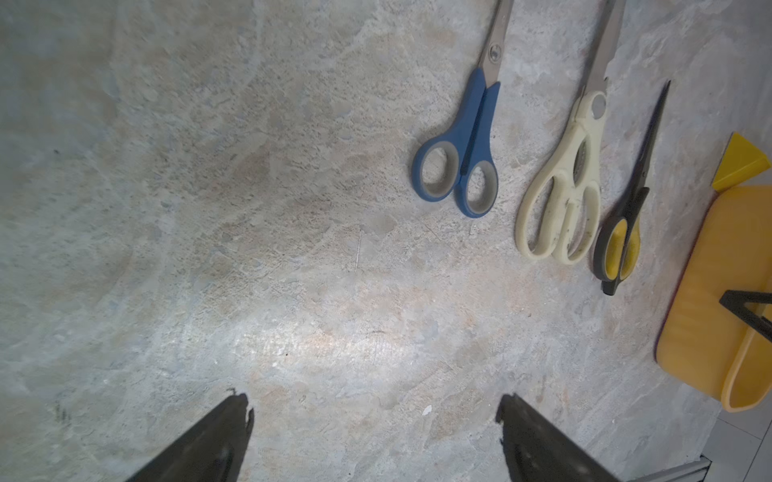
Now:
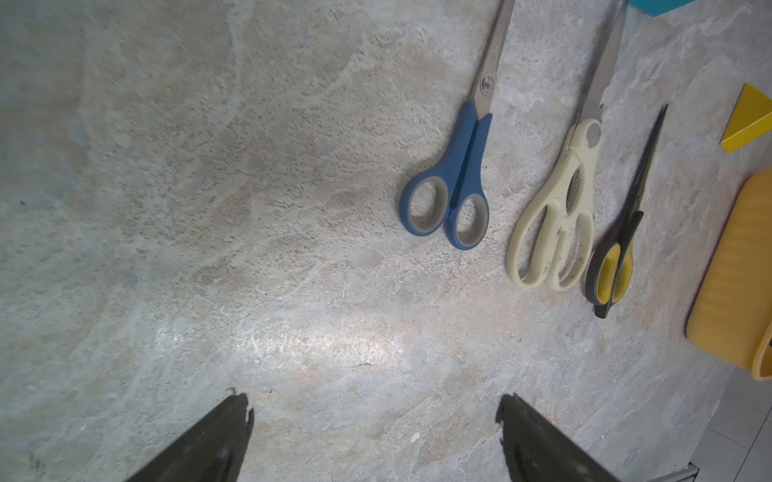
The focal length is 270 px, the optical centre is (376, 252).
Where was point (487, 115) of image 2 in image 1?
[496, 83]
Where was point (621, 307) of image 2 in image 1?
[628, 286]
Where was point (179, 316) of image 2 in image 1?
[201, 272]
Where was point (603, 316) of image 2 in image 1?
[611, 293]
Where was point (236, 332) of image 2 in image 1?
[254, 291]
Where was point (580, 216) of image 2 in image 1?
[587, 189]
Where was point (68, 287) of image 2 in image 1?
[97, 238]
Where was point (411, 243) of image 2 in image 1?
[423, 210]
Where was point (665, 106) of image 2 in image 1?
[667, 83]
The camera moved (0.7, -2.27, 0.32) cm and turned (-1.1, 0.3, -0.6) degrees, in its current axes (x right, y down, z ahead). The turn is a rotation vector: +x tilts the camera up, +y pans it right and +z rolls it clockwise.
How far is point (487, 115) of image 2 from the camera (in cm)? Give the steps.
In image 1: (496, 83)
Lens distortion: small, but non-square pixels can throw off triangulation
Depth by eye ≈ 16.0 cm
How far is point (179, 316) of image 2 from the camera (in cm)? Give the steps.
In image 1: (201, 272)
Lens distortion: small
Without the rotation = (201, 272) rotated by (1.1, -0.3, 0.6) degrees = (199, 265)
Shift in y = 265 − 316 = -51 px
Pixels from centre = 265 − 252 = 13 px
Depth = (focal length × move down − pixels from centre × move ahead) ÷ shift = (270 × (-2.27) − 13 × 0.32) ÷ (-51) = (-612.9 − 4.16) ÷ (-51) = -617.06 ÷ (-51) = 12.1 cm
